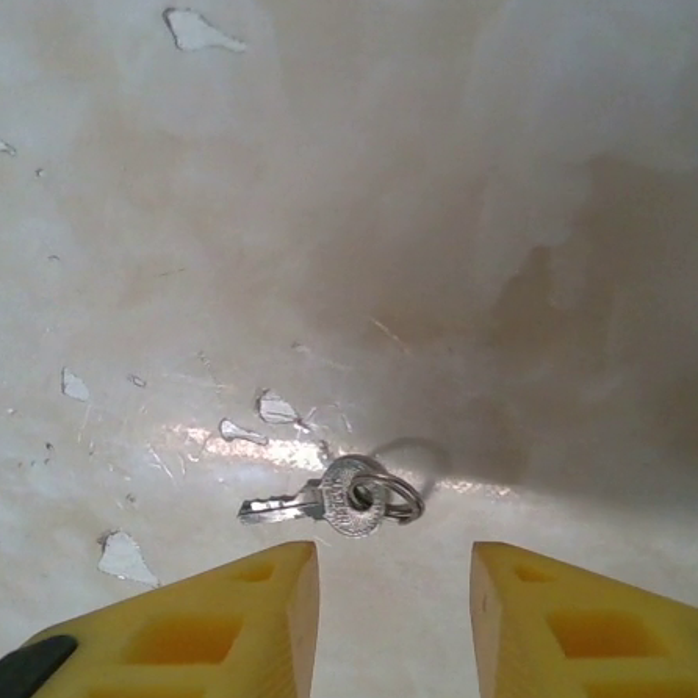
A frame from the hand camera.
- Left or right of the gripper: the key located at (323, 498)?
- left
